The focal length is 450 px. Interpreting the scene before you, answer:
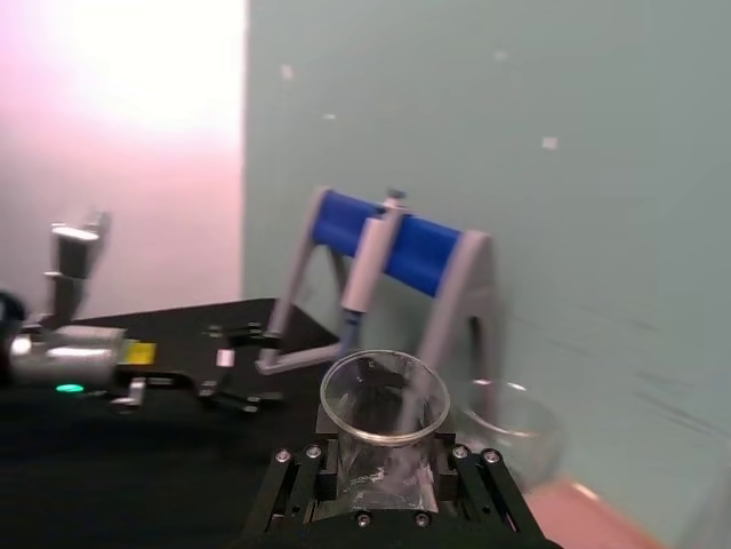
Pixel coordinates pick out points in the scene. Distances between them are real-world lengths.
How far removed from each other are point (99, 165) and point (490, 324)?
0.904 meters

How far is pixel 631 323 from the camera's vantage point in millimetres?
385

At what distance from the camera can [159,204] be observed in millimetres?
1044

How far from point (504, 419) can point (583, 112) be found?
30.4 cm

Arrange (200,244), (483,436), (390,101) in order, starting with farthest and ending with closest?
1. (200,244)
2. (390,101)
3. (483,436)

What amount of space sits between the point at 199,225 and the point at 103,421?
0.668 metres

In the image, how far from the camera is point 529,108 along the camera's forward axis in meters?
0.446

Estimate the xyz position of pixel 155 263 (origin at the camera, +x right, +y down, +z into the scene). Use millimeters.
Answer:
(-502, -27, 1088)

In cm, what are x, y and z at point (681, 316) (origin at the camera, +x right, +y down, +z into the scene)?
(25.2, 3.3, 35.3)

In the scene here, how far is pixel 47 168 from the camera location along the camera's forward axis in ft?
2.991

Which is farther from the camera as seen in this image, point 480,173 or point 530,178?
point 480,173

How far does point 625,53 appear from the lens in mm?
368

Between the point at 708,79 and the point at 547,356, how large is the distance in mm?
268

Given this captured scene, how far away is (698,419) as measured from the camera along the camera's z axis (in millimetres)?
349

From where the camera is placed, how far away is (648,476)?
385mm

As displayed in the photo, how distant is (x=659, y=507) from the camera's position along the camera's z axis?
1.244 ft

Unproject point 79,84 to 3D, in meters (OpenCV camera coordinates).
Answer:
(-0.566, -0.381, 0.890)

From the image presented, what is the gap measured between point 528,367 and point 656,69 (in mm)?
295

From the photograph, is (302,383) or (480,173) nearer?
(480,173)

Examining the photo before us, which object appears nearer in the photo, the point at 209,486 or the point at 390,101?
the point at 209,486

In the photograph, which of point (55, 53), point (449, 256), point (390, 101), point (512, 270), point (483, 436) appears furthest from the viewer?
point (55, 53)

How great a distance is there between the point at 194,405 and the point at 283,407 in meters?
0.111

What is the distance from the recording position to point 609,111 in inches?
15.08
